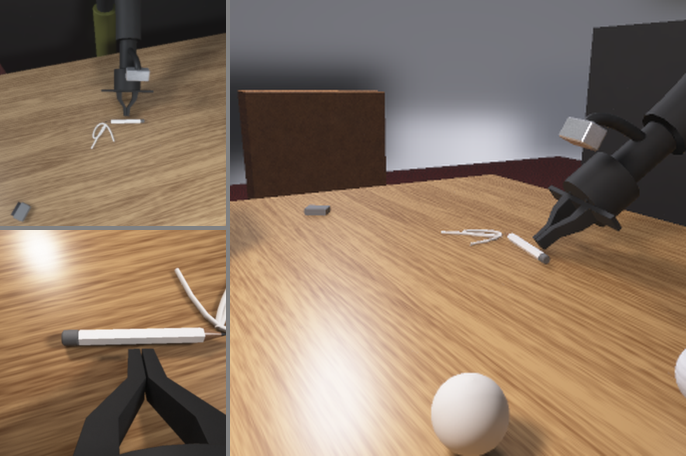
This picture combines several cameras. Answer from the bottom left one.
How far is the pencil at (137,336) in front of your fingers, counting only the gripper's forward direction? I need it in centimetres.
0.9
